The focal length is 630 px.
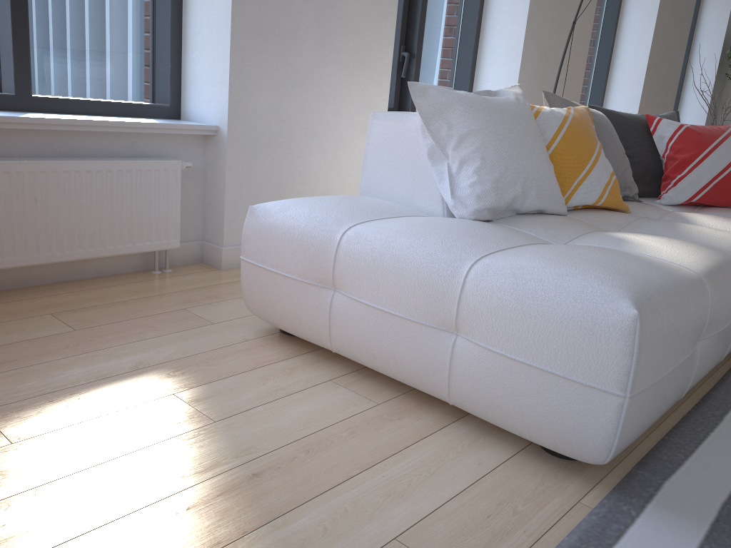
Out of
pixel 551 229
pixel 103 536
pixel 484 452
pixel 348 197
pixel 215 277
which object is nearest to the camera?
pixel 103 536

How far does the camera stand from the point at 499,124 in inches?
79.1

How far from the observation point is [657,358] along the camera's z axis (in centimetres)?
131

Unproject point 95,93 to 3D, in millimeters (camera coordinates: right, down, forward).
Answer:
(-1115, -744, 2612)

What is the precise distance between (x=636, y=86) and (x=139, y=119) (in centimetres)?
490

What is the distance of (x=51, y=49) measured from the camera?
2448 millimetres

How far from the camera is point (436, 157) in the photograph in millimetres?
2063

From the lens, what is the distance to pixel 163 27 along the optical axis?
269cm

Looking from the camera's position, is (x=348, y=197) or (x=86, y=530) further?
(x=348, y=197)

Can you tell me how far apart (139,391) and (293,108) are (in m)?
1.62

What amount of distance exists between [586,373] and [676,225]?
1.12 meters

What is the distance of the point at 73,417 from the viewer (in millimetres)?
1430

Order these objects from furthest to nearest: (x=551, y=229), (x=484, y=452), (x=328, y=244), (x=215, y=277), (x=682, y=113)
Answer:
1. (x=682, y=113)
2. (x=215, y=277)
3. (x=551, y=229)
4. (x=328, y=244)
5. (x=484, y=452)

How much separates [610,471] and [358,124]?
2.17m

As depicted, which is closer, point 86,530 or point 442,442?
point 86,530

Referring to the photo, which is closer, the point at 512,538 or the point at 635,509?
the point at 512,538

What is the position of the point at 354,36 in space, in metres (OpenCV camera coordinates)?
(-0.05, -1.12, 2.98)

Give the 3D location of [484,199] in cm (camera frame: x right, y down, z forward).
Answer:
(37, -23, 195)

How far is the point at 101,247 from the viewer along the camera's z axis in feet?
7.70

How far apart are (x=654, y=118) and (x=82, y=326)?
2.63 meters

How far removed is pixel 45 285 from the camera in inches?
90.6

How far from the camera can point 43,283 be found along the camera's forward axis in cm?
231

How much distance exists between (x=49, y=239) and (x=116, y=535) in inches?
56.2
